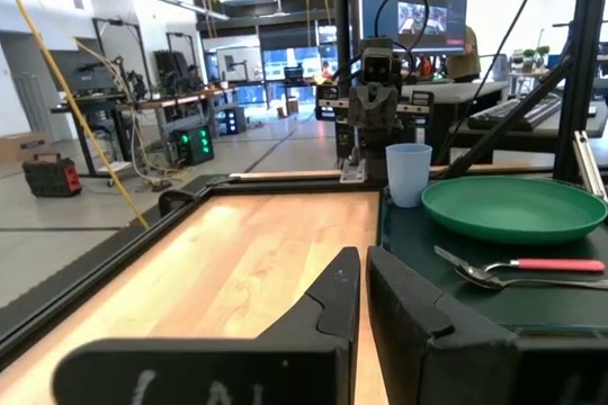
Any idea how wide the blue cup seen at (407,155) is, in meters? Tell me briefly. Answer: The blue cup seen at (407,155) measures 0.071 m across.
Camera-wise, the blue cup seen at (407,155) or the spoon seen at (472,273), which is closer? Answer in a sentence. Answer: Of the blue cup seen at (407,155) and the spoon seen at (472,273), the camera is closer to the spoon.
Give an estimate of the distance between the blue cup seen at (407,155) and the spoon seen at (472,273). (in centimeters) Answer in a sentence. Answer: The distance separating the blue cup seen at (407,155) and the spoon seen at (472,273) is roughly 26.1 cm.
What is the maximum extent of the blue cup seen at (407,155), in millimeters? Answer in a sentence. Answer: In the real world, the longest dimension of the blue cup seen at (407,155) is about 117 mm.
